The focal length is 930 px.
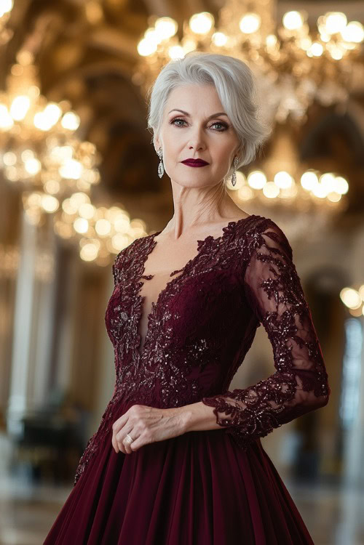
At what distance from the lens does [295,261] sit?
24797 millimetres

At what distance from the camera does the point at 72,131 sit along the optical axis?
34.5 feet

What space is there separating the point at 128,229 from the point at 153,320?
15.0m

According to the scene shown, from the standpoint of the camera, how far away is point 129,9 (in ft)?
47.0

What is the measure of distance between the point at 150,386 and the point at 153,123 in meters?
0.68

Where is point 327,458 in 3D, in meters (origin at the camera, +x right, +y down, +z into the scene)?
(4.12, 5.28, 26.33)

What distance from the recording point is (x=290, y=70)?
10.1 m

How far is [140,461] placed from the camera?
7.16 feet

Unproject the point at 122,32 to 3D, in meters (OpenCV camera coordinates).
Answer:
(-0.93, -3.79, 14.61)

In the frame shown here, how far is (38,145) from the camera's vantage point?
10.2m

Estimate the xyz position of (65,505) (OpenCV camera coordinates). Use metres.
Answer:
(-0.29, 0.58, 2.29)

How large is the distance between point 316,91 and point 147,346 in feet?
28.1

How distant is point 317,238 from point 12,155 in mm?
16235

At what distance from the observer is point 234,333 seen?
2244 mm

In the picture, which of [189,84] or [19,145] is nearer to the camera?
[189,84]

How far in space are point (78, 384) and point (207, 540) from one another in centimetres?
2258

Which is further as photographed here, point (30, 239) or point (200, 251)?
point (30, 239)

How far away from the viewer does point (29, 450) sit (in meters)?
15.4

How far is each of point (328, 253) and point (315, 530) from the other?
51.8ft

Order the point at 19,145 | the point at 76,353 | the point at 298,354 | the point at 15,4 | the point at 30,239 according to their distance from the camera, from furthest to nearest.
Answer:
the point at 76,353, the point at 30,239, the point at 15,4, the point at 19,145, the point at 298,354

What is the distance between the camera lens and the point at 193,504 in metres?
2.11

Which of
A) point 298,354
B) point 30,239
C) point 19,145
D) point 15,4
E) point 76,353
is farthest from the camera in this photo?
point 76,353
